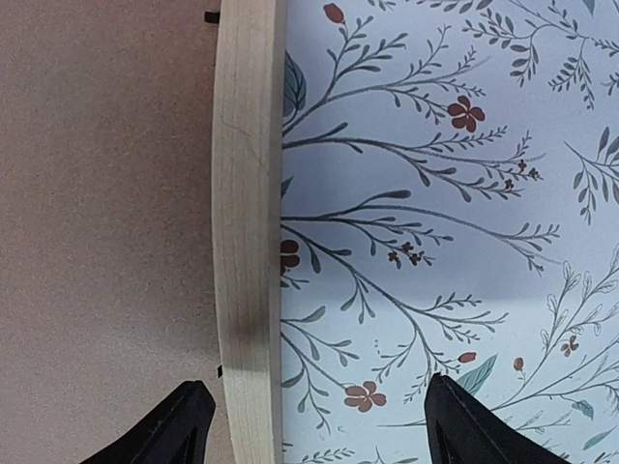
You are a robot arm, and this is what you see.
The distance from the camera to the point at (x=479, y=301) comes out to twelve centimetres.
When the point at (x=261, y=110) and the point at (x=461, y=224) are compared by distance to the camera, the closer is the point at (x=261, y=110).
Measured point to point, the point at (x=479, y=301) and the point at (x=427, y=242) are four centimetres apart.
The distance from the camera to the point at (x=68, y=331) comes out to twelve centimetres.
